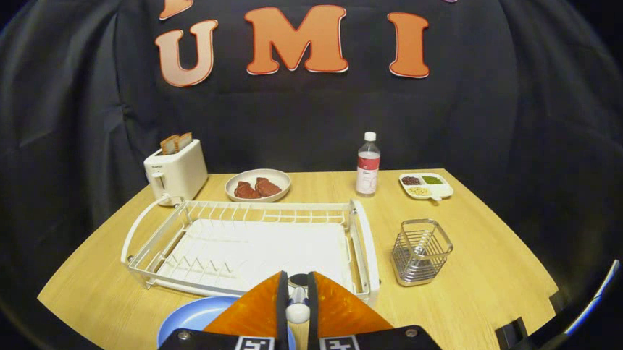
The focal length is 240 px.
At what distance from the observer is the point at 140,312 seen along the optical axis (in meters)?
0.234

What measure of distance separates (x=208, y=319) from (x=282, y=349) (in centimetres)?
27.2

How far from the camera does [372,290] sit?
0.768 feet

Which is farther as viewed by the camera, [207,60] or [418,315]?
[207,60]

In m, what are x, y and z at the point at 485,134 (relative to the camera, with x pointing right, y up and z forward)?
(0.687, 0.181, 0.734)

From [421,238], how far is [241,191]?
480 millimetres

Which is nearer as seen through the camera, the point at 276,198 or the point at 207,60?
the point at 276,198

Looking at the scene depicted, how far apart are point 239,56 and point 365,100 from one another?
1.516 feet

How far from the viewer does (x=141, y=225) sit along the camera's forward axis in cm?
47.9

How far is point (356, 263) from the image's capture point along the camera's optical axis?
385 mm

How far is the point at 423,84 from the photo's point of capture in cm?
71.5

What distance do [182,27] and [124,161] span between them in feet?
2.143

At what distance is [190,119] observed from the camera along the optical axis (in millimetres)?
791

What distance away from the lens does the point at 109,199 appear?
67.0 centimetres

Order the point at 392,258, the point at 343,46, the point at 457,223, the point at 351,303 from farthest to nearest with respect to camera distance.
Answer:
the point at 343,46 → the point at 457,223 → the point at 392,258 → the point at 351,303

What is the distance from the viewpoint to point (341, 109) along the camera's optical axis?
30.27 inches

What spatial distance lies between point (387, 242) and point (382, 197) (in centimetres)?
21.2

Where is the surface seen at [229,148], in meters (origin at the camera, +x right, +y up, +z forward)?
(-0.304, 0.114, 0.839)

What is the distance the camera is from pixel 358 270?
0.363m

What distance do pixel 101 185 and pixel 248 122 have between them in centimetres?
65.3

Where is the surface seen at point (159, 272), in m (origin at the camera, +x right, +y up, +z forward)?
(-0.275, -0.207, 0.332)

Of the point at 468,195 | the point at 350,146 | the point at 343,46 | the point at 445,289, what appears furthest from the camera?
the point at 350,146

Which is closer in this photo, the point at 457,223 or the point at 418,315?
the point at 418,315
